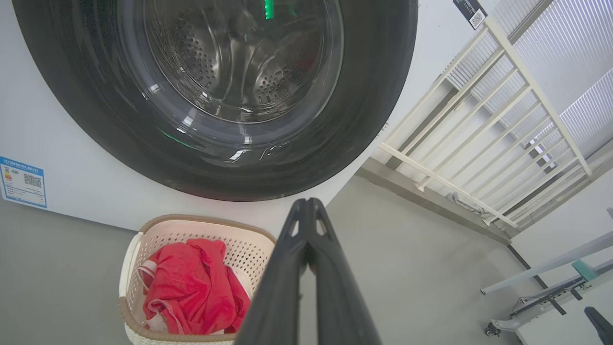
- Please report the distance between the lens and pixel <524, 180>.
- around 71.4 in
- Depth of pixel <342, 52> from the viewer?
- around 13.1 in
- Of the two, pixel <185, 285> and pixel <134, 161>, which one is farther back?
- pixel <185, 285>
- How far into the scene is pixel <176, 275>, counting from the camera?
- around 16.5 in
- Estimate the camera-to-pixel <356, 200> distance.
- around 49.4 in
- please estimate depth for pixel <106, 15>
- around 10.2 in
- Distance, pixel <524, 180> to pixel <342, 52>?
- around 88.6 in
